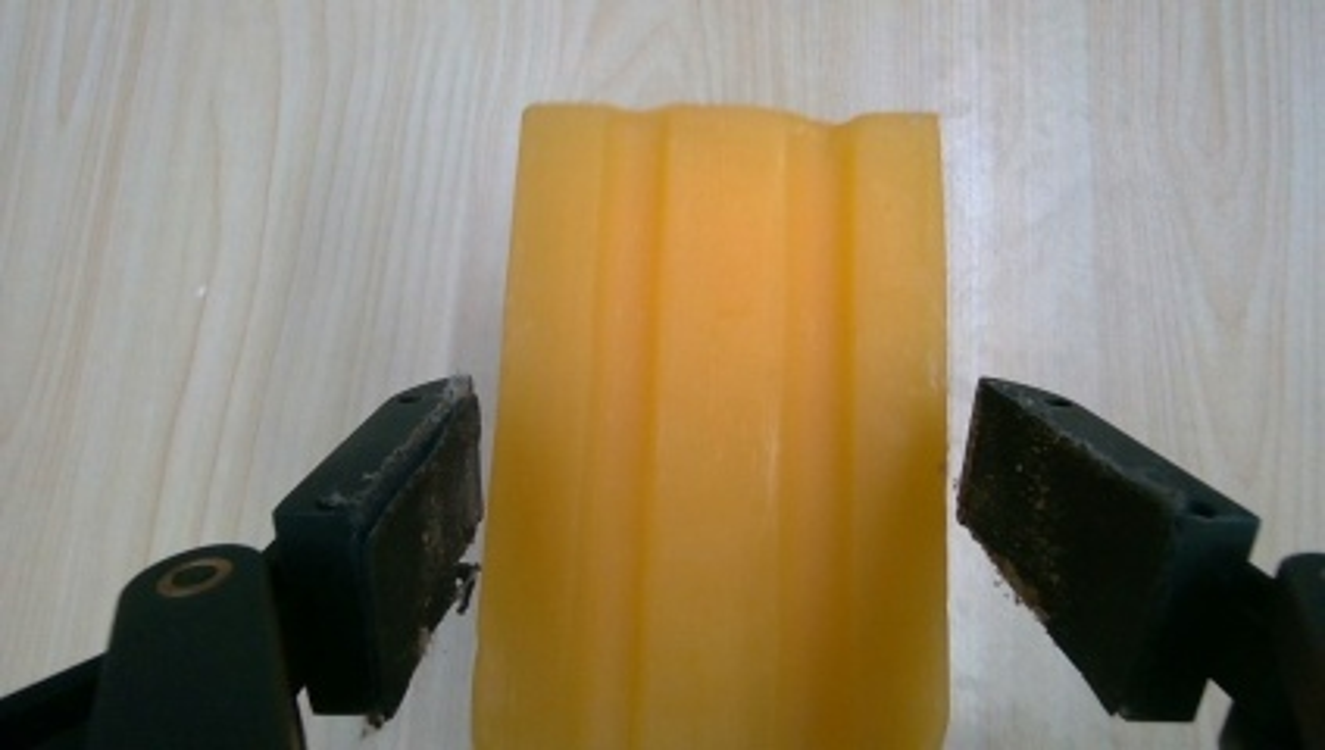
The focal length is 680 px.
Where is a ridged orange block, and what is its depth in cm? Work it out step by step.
Location: (714, 592)
Edges: (498, 428), (945, 428)
Size in the image = 945 - 498 = 447 px
Physical size ~ 6.9 cm
Distance = focal length * physical size / size in the image = 680 * 6.9 / 447 = 10.5 cm
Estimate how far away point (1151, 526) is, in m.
0.066
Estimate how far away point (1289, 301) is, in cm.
18.9
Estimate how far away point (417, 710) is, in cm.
18.2
